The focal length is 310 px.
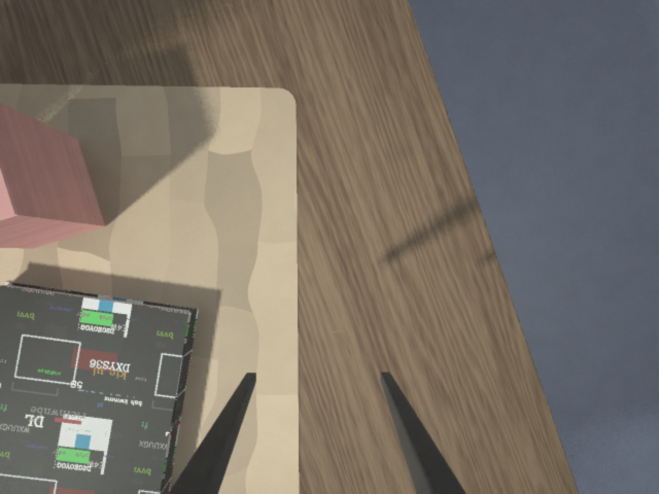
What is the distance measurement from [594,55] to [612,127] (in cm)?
25.3

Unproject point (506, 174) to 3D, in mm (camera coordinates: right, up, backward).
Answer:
(589, 242, -1019)

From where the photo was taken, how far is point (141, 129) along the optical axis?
222 millimetres

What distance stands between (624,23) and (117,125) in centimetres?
158.3

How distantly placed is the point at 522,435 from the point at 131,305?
0.298m

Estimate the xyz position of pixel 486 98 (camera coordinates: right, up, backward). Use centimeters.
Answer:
(52.5, 49.7, -102.2)

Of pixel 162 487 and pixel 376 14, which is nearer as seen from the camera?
pixel 162 487

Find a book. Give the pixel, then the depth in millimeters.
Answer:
(90, 391), 203 millimeters

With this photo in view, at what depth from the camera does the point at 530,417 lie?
0.231 metres

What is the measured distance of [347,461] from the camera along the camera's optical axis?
22.4 centimetres

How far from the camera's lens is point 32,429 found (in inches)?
7.90

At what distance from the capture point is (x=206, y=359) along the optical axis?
221 mm

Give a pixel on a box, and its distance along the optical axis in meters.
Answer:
[42, 184], 0.176 meters

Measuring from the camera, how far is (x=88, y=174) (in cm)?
21.8

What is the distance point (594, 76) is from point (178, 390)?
1.470 metres

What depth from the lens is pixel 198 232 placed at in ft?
0.730

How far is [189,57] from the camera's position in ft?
0.739

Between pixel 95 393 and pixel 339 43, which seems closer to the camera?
pixel 95 393
